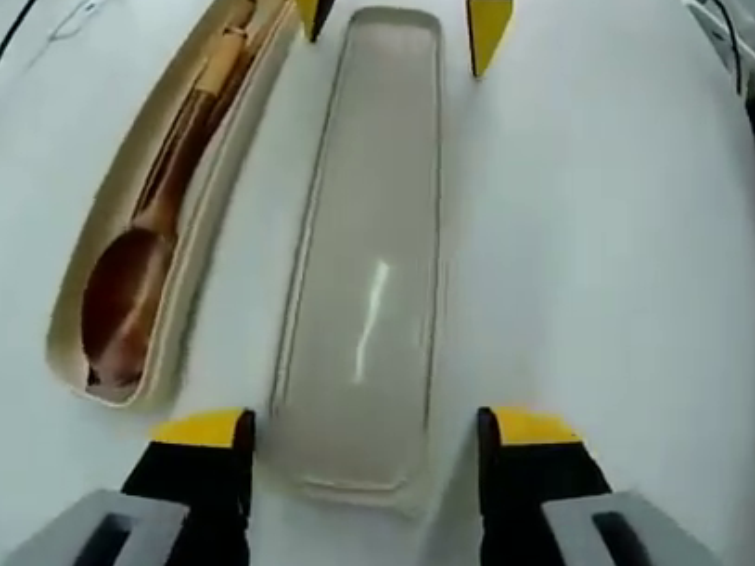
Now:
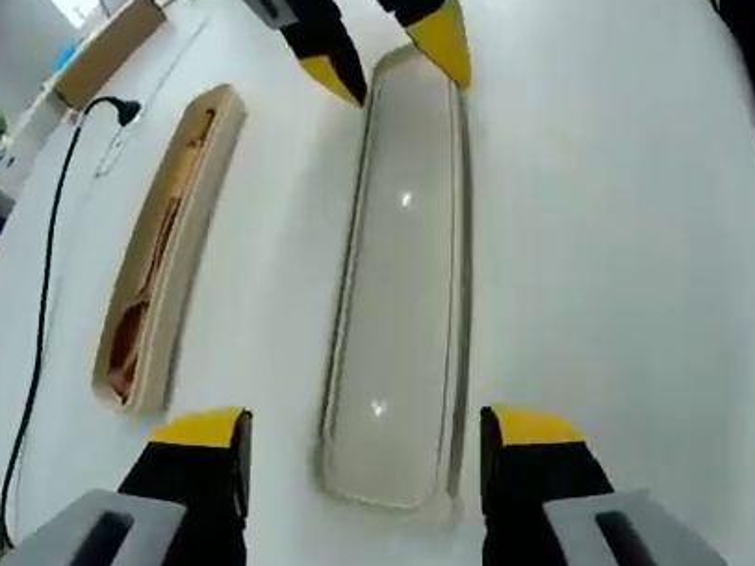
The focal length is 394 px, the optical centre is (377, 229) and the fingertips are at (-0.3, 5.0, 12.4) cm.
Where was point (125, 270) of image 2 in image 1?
[114, 172]
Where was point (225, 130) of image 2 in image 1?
[285, 30]
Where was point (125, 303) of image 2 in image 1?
[113, 221]
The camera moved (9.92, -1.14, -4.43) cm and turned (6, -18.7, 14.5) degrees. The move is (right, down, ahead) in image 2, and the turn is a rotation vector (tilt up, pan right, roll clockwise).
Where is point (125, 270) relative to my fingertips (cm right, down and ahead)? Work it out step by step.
Same point in image 1: (114, 172)
Lens distortion: too large to triangulate
Depth ≈ 21.4 cm
Right of the camera ≈ -16.2 cm
Down from the camera ≈ 2.6 cm
Offset = (right, down, depth) - fingertips = (-16.2, 2.6, 21.4) - (-0.3, 5.0, 12.4) = (-15.9, -2.4, 9.0) cm
Would closing now pinch that exact spot? no
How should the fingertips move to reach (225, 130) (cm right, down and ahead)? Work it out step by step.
Same point in image 1: (285, 30)
Lens distortion: large, but it mostly cancels out here
With the camera's turn undone = (285, 30) rotated by (-6, 18.7, -14.5) degrees = (377, 97)
Shift in x = 377 - 225 = 152 px
Pixels from centre = 377 - 377 = 0 px
Depth = (focal length * move right - pixels from centre * move ahead) / shift = (394 * 9.92 - 0 * (-4.43)) / 152 = (3908.48 - 0) / 152 = 3908.48 / 152 = 25.7 cm
Right of the camera ≈ -10.7 cm
Down from the camera ≈ -7.0 cm
Offset = (right, down, depth) - fingertips = (-10.7, -7.0, 25.7) - (-0.3, 5.0, 12.4) = (-10.4, -12.0, 13.3) cm
Would closing now pinch that exact spot? no
